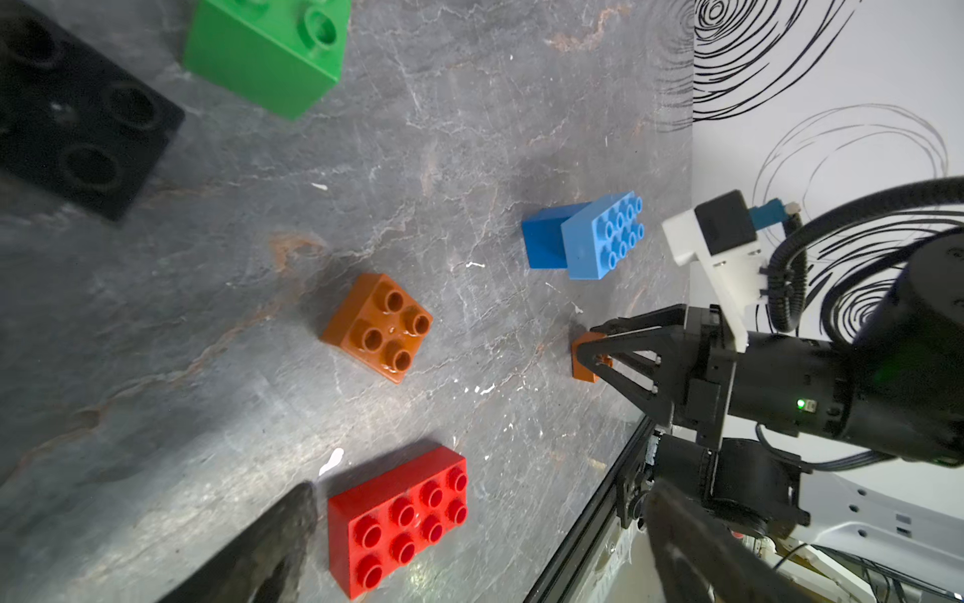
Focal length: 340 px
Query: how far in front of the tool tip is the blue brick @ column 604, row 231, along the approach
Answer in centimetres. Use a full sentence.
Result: Looking down the gripper's axis, the fingertips are behind the blue brick @ column 604, row 231 by 11.7 cm.
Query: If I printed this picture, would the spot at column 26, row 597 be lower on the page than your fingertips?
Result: Yes.
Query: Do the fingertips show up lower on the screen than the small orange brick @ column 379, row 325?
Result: Yes.
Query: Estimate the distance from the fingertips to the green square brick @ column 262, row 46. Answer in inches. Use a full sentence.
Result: Right now, the green square brick @ column 262, row 46 is 5.0 in from the gripper tips.
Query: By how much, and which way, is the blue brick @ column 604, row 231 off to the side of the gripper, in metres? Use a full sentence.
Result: The left/right displacement of the blue brick @ column 604, row 231 relative to the tool tip is 0.068 m right.
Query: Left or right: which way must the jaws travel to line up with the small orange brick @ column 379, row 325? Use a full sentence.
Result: For alignment with the small orange brick @ column 379, row 325, the direction of travel is left.
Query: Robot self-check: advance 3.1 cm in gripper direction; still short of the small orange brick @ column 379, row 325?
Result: yes
